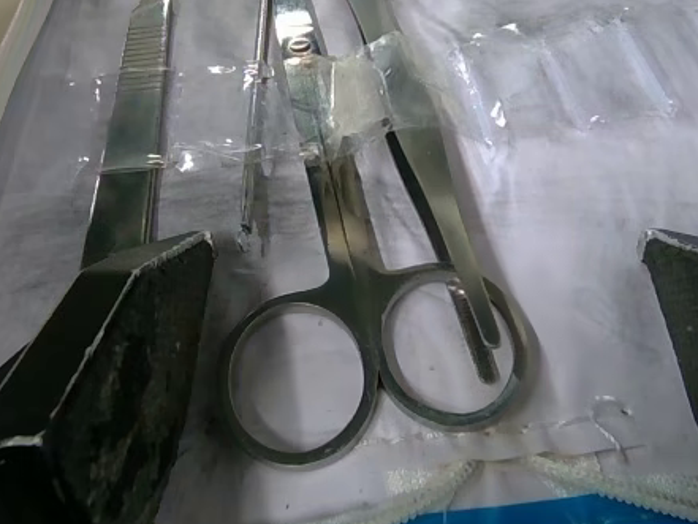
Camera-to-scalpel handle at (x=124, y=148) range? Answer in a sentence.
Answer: The scalpel handle at (x=124, y=148) has a depth from the camera of 12 centimetres.
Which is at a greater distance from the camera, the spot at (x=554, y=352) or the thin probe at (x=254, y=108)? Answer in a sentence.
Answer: When the spot at (x=554, y=352) and the thin probe at (x=254, y=108) are compared by camera distance, the farther is the thin probe at (x=254, y=108).
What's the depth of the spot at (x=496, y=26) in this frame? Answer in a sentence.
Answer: From the viewpoint of this photo, the spot at (x=496, y=26) is 14 centimetres away.
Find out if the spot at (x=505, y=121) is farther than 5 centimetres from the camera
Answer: yes
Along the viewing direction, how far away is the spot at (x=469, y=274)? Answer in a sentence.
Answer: The spot at (x=469, y=274) is at a depth of 10 centimetres.
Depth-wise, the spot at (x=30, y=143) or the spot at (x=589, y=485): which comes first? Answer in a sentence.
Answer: Of the spot at (x=589, y=485) and the spot at (x=30, y=143), the one nearer the lens is the spot at (x=589, y=485).
